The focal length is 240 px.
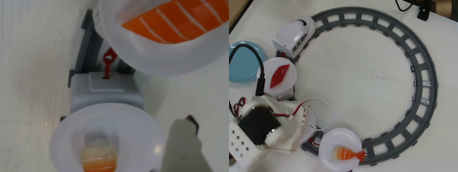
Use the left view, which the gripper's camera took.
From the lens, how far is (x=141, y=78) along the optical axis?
0.876ft

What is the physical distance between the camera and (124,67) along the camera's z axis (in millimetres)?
257
